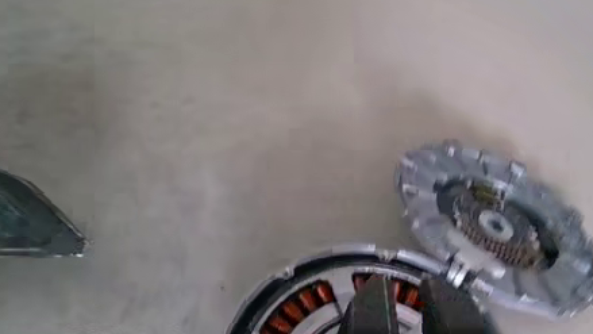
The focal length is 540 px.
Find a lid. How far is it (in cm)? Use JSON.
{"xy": [511, 245], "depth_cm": 20.5}
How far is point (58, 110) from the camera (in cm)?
23.1
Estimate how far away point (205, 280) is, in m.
0.191
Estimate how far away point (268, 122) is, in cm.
24.7
